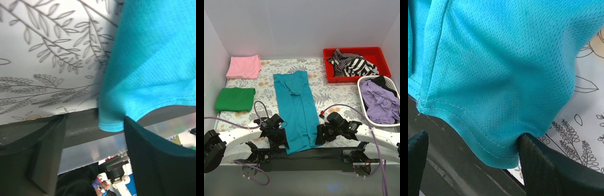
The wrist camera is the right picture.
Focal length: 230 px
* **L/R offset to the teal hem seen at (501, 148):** Right by 1.7 centimetres.
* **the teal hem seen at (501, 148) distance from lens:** 14.0 centimetres.
